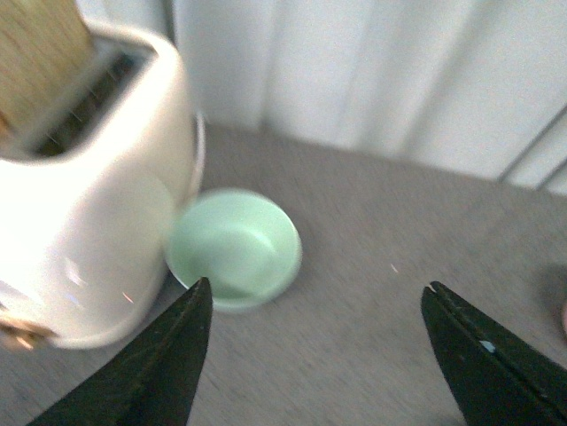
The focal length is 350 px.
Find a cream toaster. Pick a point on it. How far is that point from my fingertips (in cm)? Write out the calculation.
Where the fingertips would meet: at (314, 292), depth: about 10.2 cm
Cream toaster: at (97, 181), depth: about 19.0 cm
Ahead = object depth - fingertip depth = 19.0 - 10.2 = 8.8 cm
Right of the fingertips: about -10.9 cm
Down from the fingertips: about -4.1 cm
Straight-line distance = sqrt(ahead^2 + right^2 + down^2) = sqrt(8.8^2 + (-10.9)^2 + (-4.1)^2) = 14.6 cm
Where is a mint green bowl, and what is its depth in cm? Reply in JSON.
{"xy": [233, 239], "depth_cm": 36.9}
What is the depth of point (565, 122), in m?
0.41
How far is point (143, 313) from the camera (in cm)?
30.9
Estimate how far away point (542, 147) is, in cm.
44.2
